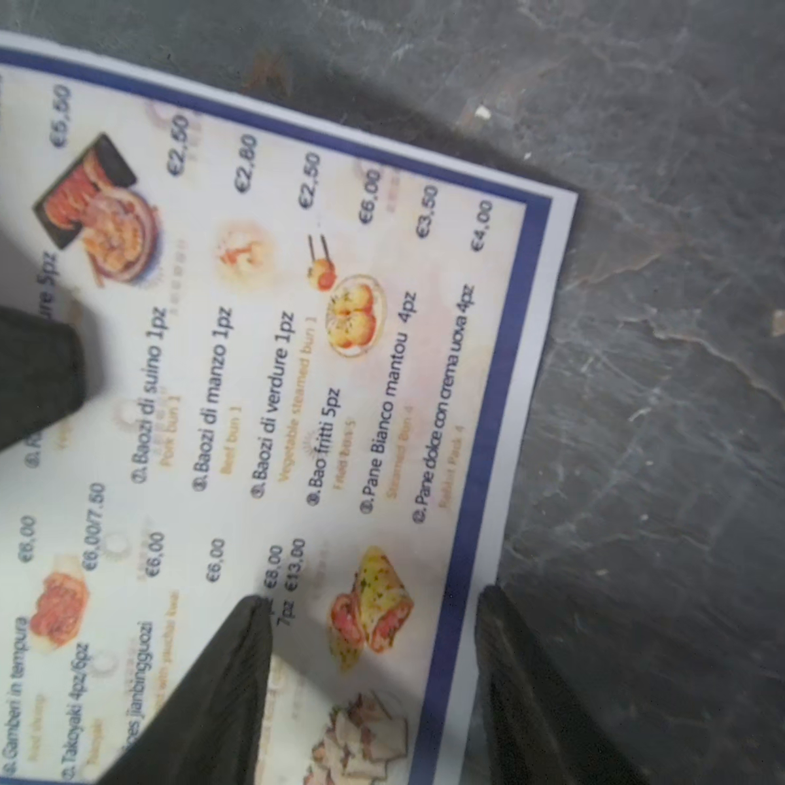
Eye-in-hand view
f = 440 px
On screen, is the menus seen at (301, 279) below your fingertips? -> No.
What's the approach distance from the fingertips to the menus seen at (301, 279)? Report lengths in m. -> The menus seen at (301, 279): 0.030 metres.
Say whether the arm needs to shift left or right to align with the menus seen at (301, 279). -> That's left.
